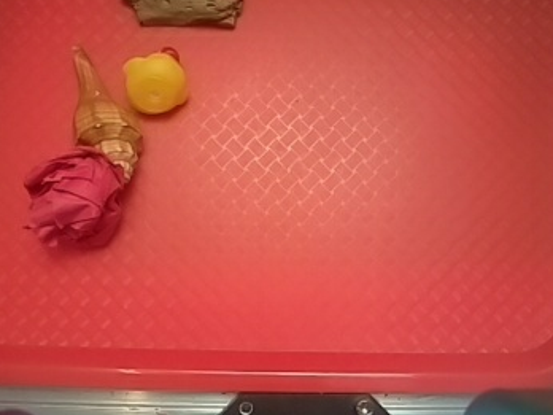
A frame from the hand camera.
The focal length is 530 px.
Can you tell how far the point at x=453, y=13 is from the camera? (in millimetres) About 310 millimetres
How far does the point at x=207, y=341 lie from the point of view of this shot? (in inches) About 10.8 inches
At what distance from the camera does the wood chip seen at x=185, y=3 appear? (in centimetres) About 29.3 centimetres
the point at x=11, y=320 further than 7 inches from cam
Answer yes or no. Yes
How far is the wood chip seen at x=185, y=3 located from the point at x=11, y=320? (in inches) About 7.8 inches
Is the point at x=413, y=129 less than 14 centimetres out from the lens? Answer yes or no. No
